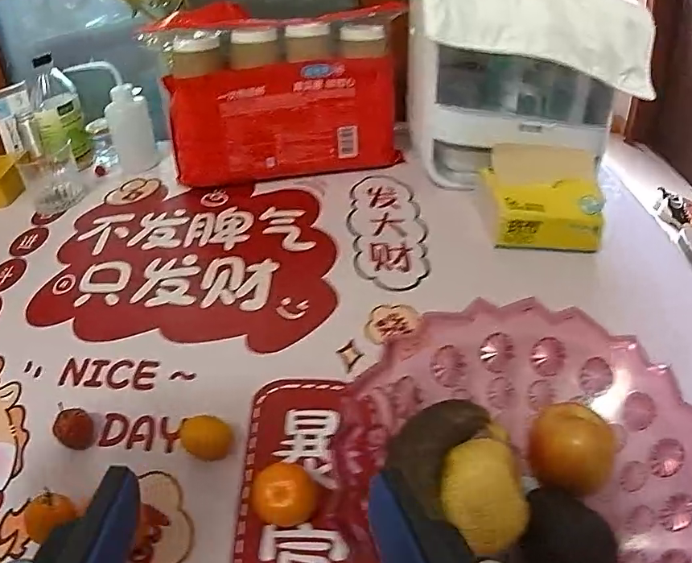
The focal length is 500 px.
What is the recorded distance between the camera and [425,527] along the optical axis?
8.7 centimetres

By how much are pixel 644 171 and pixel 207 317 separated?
111.98 inches

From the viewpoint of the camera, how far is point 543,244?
0.52m

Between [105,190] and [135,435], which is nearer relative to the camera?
[135,435]

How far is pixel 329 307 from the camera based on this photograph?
0.45m

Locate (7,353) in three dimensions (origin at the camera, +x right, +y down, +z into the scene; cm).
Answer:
(-32.3, 6.2, 38.8)

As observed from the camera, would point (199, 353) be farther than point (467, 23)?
No

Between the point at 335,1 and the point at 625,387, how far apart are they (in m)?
0.63

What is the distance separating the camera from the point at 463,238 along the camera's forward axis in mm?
537

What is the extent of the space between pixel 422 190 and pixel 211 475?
17.11 inches

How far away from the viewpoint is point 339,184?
61.7 centimetres

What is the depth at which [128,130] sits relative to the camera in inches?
24.38

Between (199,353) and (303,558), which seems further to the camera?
(199,353)

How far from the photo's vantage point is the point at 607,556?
22.3cm

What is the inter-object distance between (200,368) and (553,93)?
502mm

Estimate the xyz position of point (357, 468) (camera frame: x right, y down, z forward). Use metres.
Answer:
(0.009, 0.103, 0.260)

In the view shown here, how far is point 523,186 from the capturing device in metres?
0.52

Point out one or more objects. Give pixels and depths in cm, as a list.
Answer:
- avocado (570, 542): 23.2 cm
- dark banana (422, 446): 27.2 cm
- pear (484, 498): 24.2 cm
- apple (571, 448): 27.2 cm
- pink fruit plate (654, 437): 29.8 cm
